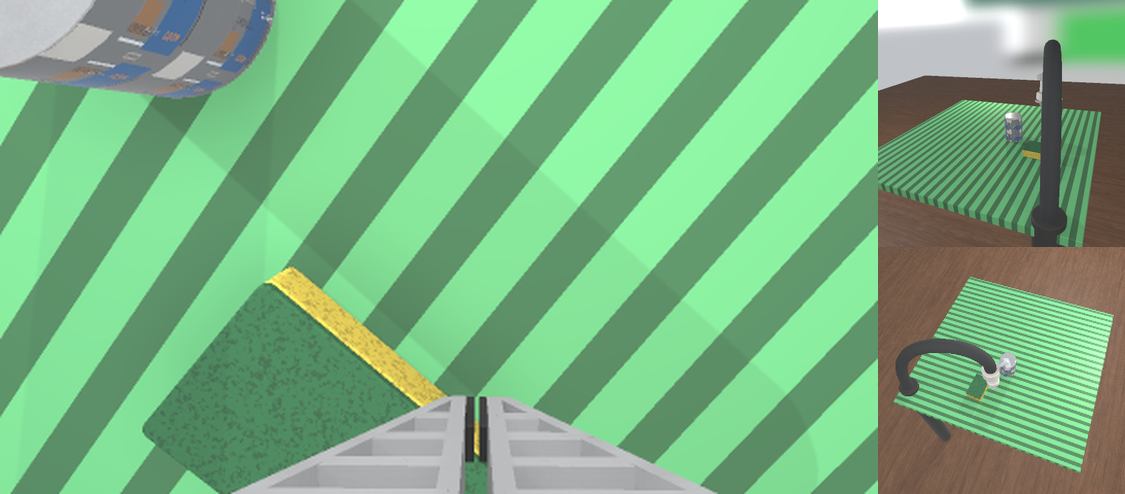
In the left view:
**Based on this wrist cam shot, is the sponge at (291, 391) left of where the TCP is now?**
yes

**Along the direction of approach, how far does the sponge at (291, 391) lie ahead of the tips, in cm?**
8.6 cm

